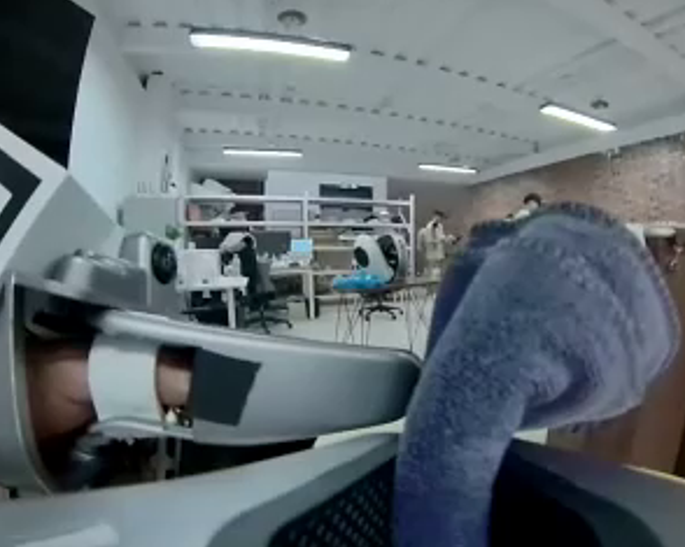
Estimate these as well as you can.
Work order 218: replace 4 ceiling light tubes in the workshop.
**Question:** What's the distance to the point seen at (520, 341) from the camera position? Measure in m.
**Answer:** 0.07

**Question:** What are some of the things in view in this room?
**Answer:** Ceiling lights, shelves, desks, office chairs, people, fuzzy fabric

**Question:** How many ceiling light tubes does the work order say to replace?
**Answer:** The work order says to replace 4 ceiling light tubes.

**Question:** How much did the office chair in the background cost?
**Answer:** I can't tell the chair's price from a photo.

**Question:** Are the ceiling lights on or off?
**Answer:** On

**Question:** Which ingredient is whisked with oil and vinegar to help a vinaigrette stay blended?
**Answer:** Mustard

